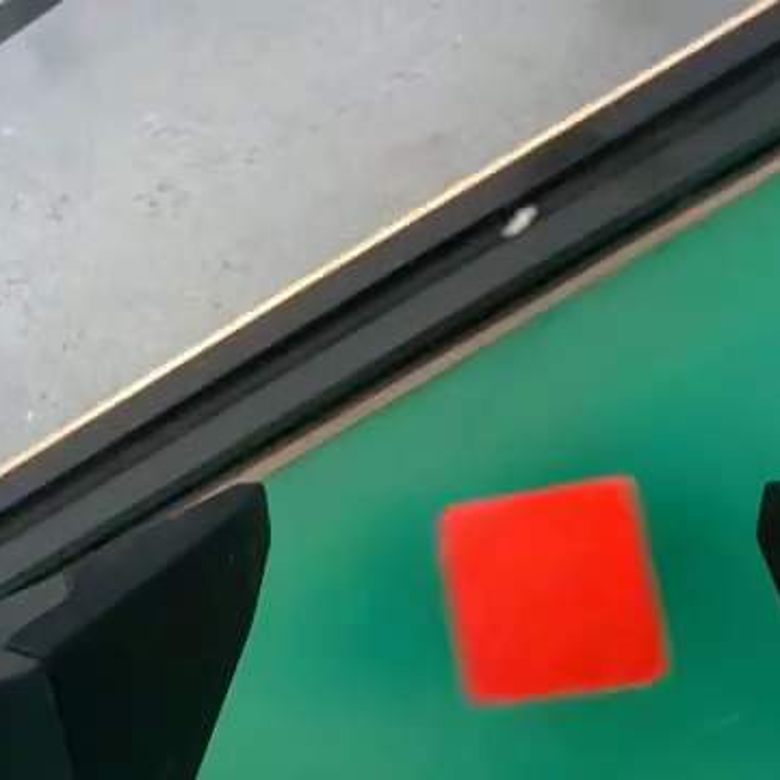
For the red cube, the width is 3 cm.
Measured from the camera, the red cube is 10 cm away.
